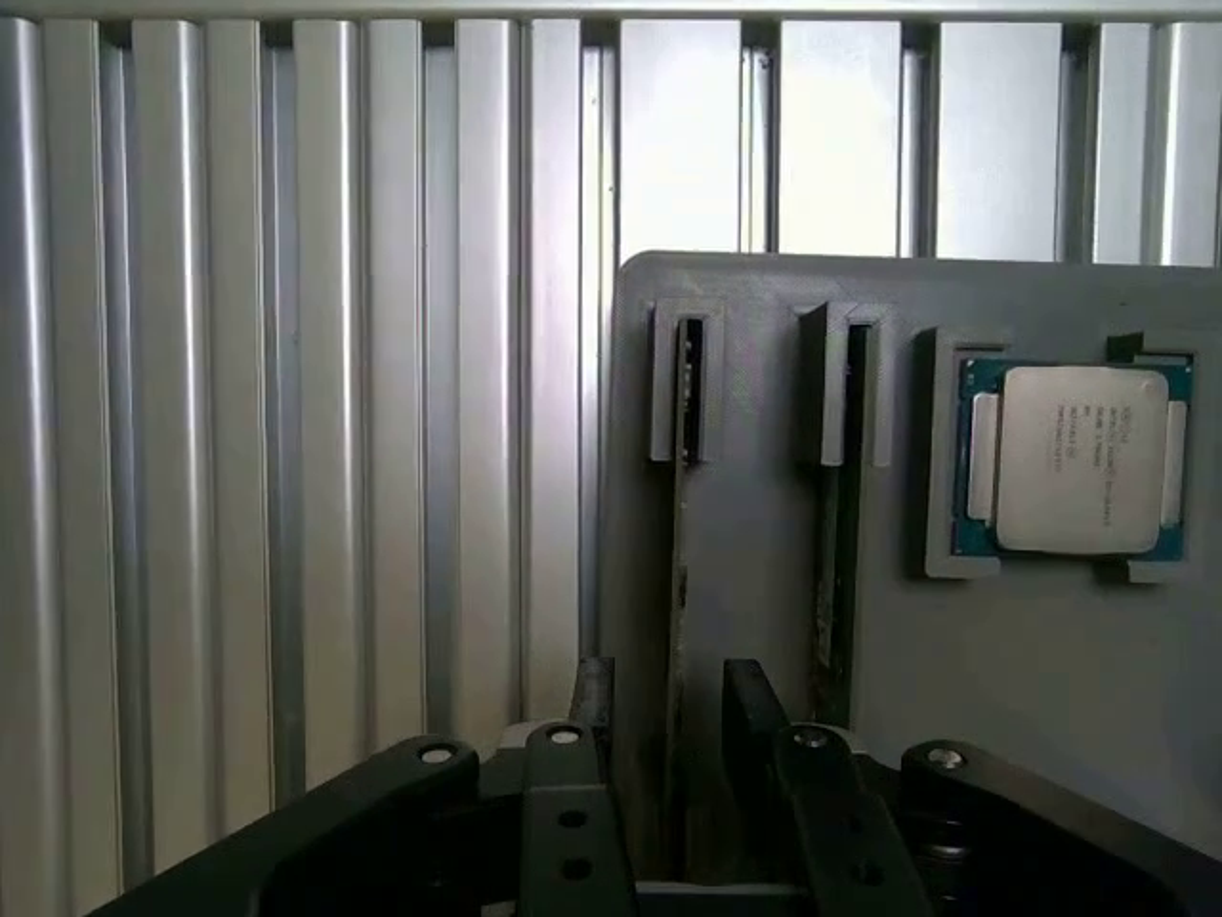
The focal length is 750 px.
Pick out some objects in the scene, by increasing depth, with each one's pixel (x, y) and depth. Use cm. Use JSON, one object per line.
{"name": "silver computer processor", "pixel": [1081, 449], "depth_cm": 16.7}
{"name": "gray plastic tray", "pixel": [1104, 682], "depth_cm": 18.3}

